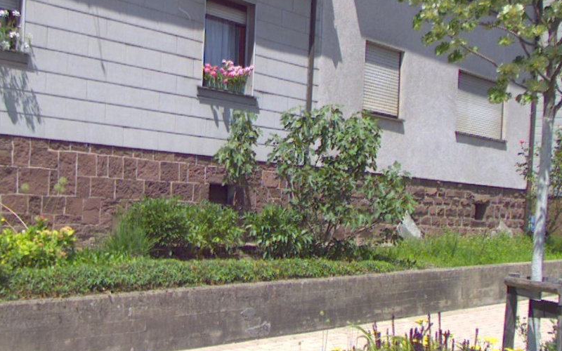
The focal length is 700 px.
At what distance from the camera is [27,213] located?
8.03 m

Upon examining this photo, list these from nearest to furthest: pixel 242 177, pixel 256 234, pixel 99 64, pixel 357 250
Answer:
pixel 99 64 → pixel 256 234 → pixel 357 250 → pixel 242 177

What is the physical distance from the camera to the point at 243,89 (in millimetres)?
10850

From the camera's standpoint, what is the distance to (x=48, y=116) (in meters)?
8.27

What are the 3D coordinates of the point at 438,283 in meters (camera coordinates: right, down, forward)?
(2.07, 1.41, 9.83)

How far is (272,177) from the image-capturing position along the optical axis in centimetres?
1139

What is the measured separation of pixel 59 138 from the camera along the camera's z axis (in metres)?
8.41

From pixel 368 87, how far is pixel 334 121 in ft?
11.5

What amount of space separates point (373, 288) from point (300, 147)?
3744 mm

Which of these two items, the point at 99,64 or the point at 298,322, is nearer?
the point at 298,322

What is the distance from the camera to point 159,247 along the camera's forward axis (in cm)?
831

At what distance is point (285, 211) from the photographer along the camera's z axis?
954cm

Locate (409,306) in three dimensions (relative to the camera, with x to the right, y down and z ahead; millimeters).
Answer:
(1609, 1626, 9279)

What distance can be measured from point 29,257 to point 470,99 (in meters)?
12.0

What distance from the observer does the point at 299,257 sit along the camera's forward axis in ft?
30.4

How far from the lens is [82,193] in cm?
864

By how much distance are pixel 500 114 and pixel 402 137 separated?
419 centimetres

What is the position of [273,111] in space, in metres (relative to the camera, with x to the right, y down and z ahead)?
(-0.14, -0.99, 11.40)

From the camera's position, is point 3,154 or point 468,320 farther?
point 468,320

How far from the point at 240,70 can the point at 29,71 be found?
137 inches

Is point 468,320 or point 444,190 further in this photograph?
point 444,190

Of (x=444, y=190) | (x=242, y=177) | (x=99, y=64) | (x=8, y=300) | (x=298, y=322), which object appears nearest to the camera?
(x=8, y=300)

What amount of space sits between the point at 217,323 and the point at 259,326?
61 cm
